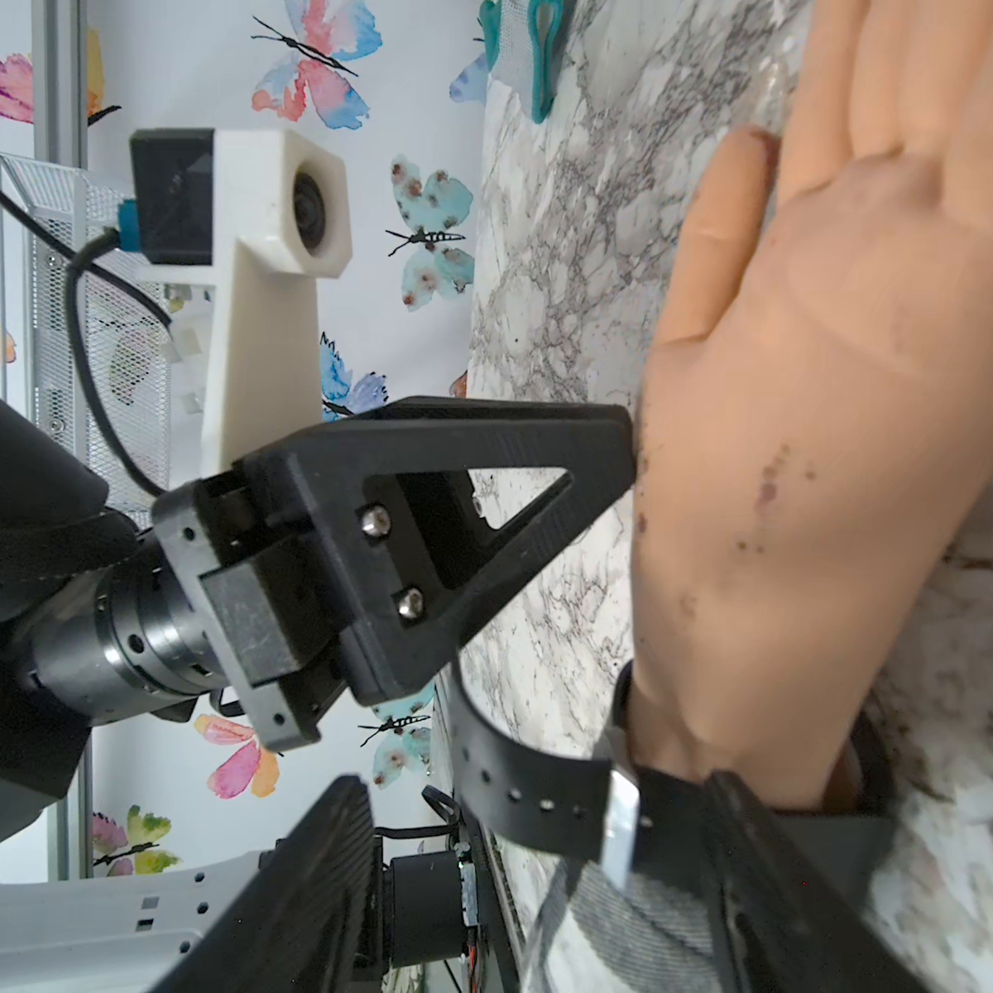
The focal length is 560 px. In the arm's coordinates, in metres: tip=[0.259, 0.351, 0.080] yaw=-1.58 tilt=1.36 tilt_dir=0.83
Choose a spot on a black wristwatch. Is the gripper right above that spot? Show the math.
Black wristwatch: pixel (605, 812)
Going straight down, the gripper lands at: (662, 800)
Gap right in the picture ≈ -0.008 m
Gap up in the picture ≈ -0.003 m
Picture right, in the arm's axes = (cos(yaw), sin(yaw)) = (cos(-1.58), sin(-1.58)) = (-0.009, -1.000)
Picture up, in the arm's axes = (-sin(yaw), cos(yaw)) = (1.000, -0.009)
Move = gap right * picture right + gap up * picture up = -0.008 * (-0.009, -1.000) + (-0.003) * (1.000, -0.009) = (-0.003, 0.008) m
New position = tip + move = (0.259, 0.351) + (-0.003, 0.008) = (0.256, 0.359) m
Distance to move = sqrt((-0.003)^2 + 0.008^2) = 0.009 m
Lined up (within 0.02 m)? 0.009 < 0.02, so yes
